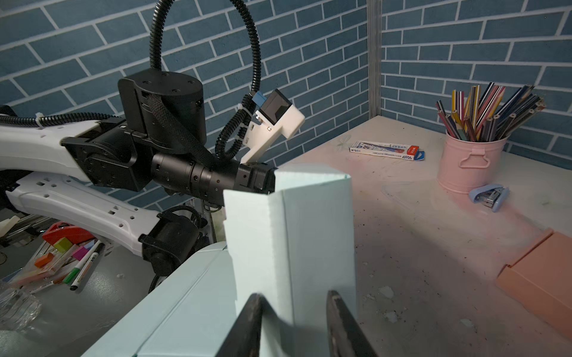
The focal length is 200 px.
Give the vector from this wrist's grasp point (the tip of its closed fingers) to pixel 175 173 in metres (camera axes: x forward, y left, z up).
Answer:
(0.136, 0.131, 0.064)

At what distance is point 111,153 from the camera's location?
0.210 m

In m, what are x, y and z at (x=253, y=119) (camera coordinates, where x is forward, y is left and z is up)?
(0.245, 0.045, 0.076)

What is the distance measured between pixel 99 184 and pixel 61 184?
0.163 m

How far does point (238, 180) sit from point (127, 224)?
0.255m

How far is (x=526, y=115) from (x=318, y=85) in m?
0.524

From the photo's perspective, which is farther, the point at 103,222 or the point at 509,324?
the point at 103,222

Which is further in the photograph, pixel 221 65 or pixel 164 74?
pixel 221 65

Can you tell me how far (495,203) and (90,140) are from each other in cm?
61.6

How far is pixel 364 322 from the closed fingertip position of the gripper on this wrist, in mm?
278

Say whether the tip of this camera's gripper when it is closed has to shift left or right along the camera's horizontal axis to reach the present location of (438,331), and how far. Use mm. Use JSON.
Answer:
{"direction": "right", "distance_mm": 203}

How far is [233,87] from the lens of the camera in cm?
58.9

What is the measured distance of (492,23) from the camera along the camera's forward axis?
1.448ft

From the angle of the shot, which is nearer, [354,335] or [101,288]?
[354,335]

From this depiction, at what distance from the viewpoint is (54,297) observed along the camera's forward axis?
504mm

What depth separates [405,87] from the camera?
2.274 ft

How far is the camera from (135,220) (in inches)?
13.26

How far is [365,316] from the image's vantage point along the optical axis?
312 mm

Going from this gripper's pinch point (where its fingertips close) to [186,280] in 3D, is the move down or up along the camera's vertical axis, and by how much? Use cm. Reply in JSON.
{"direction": "down", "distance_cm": 4.7}

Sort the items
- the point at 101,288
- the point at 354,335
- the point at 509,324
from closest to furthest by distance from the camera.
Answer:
the point at 354,335 < the point at 509,324 < the point at 101,288

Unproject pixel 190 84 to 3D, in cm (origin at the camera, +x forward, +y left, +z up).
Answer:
(19.9, 9.9, 9.4)

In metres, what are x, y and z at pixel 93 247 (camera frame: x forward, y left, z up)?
(0.591, 0.581, -0.166)

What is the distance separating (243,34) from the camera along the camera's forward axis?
1.775ft

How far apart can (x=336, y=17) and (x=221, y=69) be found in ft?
1.280

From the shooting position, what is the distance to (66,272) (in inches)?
21.97

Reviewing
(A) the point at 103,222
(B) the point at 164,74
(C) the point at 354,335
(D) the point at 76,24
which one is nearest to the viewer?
(C) the point at 354,335

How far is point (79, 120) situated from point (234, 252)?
0.940 feet
